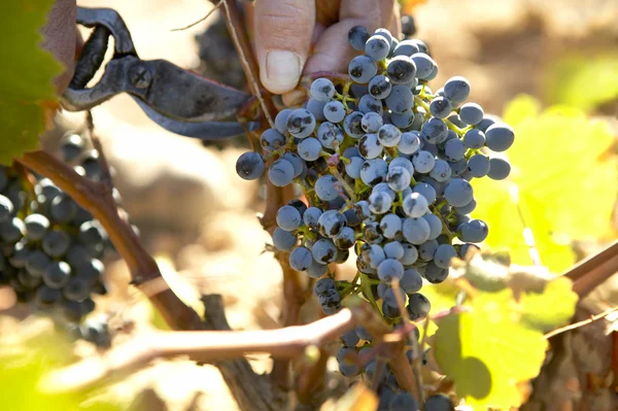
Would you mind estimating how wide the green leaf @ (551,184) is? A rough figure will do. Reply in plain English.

Around 11 cm across.

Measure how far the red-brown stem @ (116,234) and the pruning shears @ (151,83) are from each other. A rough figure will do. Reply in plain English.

It's about 10 cm.

